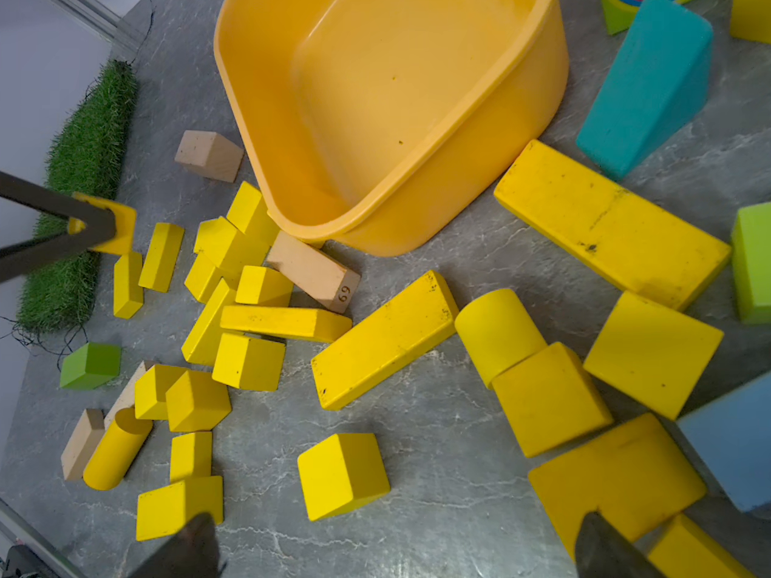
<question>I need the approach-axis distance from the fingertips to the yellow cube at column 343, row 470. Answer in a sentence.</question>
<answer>For the fingertips to be even with the yellow cube at column 343, row 470, the arm must advance 76 mm.</answer>
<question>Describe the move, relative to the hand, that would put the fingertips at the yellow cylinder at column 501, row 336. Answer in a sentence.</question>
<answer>The hand-frame displacement from the fingertips to the yellow cylinder at column 501, row 336 is 42 mm right, 6 mm up and 79 mm forward.</answer>
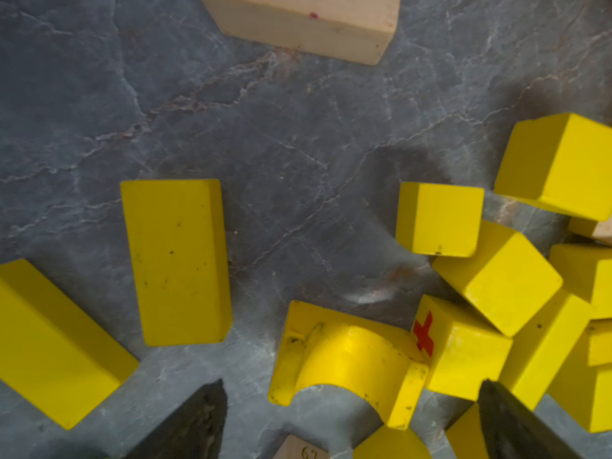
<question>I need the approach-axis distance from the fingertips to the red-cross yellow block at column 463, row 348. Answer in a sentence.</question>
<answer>For the fingertips to be even with the red-cross yellow block at column 463, row 348, the arm must advance 21 mm.</answer>
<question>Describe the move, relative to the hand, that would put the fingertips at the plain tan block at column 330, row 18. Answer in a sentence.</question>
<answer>The hand-frame displacement from the fingertips to the plain tan block at column 330, row 18 is 4 mm left, 103 mm up and 42 mm forward.</answer>
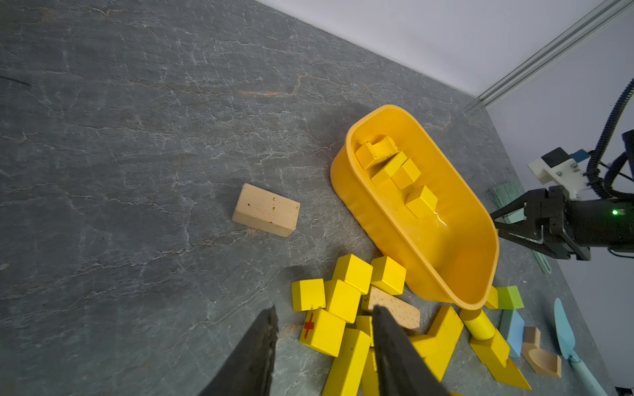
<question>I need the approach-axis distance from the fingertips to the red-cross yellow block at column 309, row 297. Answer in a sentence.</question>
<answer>For the fingertips to be even with the red-cross yellow block at column 309, row 297, the arm must advance 82 mm.</answer>
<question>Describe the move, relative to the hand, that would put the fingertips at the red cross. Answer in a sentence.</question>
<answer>The hand-frame displacement from the fingertips to the red cross is 10 mm left, 109 mm down and 73 mm forward.</answer>
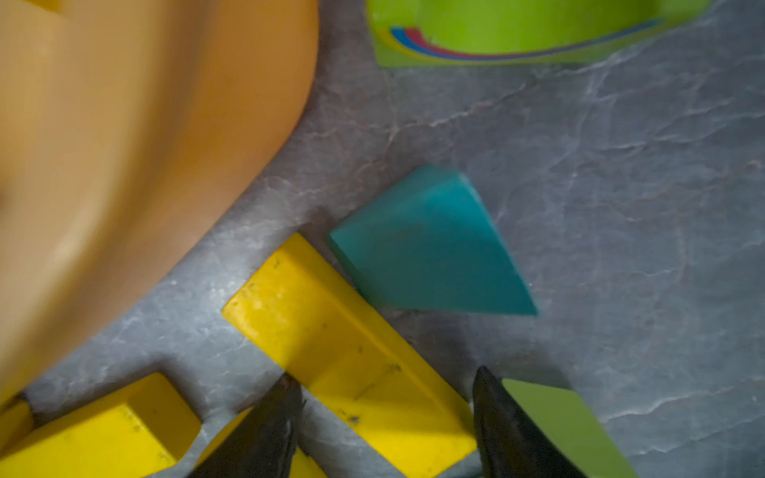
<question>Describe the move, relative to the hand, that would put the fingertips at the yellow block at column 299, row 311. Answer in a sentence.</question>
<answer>The hand-frame displacement from the fingertips to the yellow block at column 299, row 311 is 26 mm left, 33 mm up and 2 mm back.</answer>
